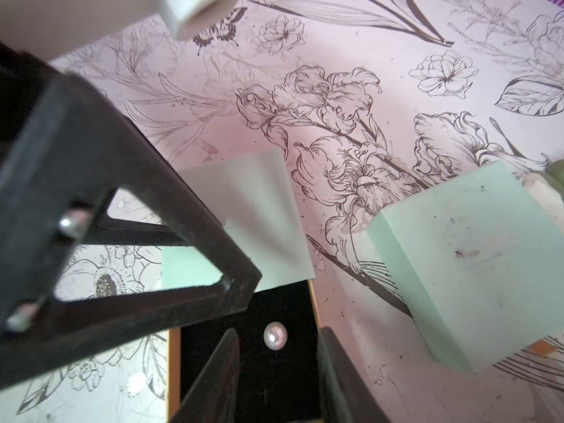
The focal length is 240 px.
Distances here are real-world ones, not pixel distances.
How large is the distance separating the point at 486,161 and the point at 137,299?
0.854 ft

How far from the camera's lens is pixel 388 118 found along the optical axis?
0.22m

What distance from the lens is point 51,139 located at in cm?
4.2

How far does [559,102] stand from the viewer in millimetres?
220

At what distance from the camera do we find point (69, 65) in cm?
27.1

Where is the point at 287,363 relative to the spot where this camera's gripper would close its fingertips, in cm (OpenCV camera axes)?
(0.4, 3.4, 4.5)

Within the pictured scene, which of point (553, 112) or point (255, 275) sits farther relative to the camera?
point (553, 112)

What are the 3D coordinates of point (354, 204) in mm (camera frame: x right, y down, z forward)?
(58, -6, 194)

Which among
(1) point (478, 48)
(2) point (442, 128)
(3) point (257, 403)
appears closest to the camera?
(3) point (257, 403)

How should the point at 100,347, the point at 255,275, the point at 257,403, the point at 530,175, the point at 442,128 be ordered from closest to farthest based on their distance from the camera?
the point at 100,347 → the point at 255,275 → the point at 257,403 → the point at 530,175 → the point at 442,128

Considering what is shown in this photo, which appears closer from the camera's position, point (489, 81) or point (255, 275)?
point (255, 275)

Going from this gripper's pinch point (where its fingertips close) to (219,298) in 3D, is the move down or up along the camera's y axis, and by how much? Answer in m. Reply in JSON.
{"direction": "up", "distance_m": 0.021}

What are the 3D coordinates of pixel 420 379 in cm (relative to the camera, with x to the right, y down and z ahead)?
(8.7, 9.8, 15.2)

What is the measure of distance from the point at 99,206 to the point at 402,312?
17.9 cm

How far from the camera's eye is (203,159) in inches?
8.47

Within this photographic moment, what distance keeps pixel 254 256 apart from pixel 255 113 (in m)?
0.14

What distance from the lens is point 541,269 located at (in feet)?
0.45

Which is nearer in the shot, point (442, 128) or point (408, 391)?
point (408, 391)

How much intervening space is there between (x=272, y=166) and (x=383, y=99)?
0.14m

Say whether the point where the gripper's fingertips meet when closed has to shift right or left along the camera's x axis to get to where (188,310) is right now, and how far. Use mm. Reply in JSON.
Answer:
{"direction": "left", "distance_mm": 29}

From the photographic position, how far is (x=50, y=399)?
15.8 centimetres

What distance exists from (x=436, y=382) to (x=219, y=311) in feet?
0.49

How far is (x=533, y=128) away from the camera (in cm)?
21.1

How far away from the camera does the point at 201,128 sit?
22.9 cm

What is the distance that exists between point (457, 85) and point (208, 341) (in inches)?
11.78

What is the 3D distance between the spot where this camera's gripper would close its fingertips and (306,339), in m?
0.06

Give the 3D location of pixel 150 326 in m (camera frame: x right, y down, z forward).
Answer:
(-0.038, 0.031, 0.069)
